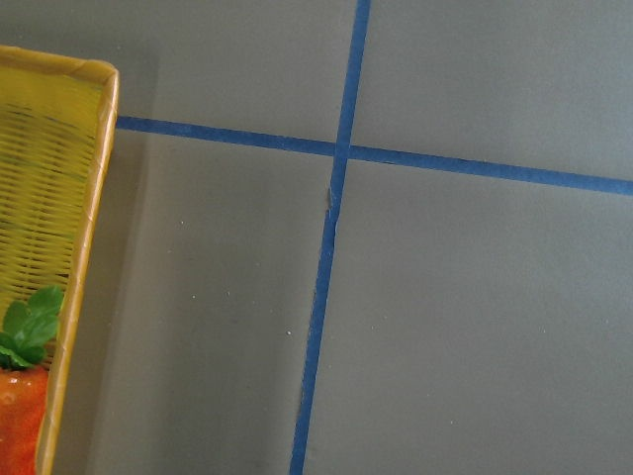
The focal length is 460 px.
From the viewpoint of this photo, the point at (224, 257) is 35 cm away.
From the viewpoint of this photo, the point at (152, 255) is 35 cm away.
From the viewpoint of this photo, the point at (393, 355) is 34 cm away.
From the viewpoint of this photo, the point at (289, 446) is 35 cm away.
From the viewpoint of this photo, the point at (289, 132) is 35 cm away.
From the viewpoint of this photo, the point at (362, 186) is 34 cm away.
By my estimate, the point at (587, 373) is 34 cm from the camera.
